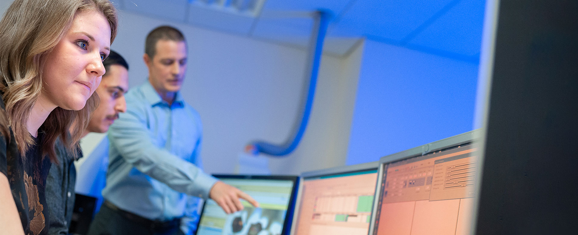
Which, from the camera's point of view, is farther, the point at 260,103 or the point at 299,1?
the point at 260,103

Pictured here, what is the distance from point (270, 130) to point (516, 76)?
2.50 m

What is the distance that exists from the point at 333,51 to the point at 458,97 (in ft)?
3.07

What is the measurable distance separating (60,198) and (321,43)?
179cm

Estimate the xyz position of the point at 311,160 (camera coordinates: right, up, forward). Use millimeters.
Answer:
(153, -300, 2846)

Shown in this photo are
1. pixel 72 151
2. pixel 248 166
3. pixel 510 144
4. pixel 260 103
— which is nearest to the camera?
pixel 510 144

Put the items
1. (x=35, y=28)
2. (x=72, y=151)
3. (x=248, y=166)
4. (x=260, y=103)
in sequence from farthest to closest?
1. (x=260, y=103)
2. (x=248, y=166)
3. (x=72, y=151)
4. (x=35, y=28)

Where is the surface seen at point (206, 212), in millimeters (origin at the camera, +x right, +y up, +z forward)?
(-315, -359, 1558)

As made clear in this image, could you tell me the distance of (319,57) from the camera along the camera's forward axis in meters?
2.59

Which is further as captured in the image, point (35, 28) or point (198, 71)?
point (198, 71)

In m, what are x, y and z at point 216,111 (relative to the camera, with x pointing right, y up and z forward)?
(-0.49, 0.04, 2.74)

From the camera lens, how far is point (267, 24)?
2.68m

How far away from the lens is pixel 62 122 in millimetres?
925

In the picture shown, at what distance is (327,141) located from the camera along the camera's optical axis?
2.89 metres

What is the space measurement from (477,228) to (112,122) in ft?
4.49

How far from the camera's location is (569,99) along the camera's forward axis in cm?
34

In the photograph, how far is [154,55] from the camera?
1812mm

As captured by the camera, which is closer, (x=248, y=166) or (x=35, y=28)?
(x=35, y=28)

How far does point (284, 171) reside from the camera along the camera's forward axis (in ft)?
9.07

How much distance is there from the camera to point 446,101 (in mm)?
2842

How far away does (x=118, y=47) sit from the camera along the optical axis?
8.23 ft

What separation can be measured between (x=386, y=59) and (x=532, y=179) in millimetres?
2550

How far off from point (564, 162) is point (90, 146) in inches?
80.0
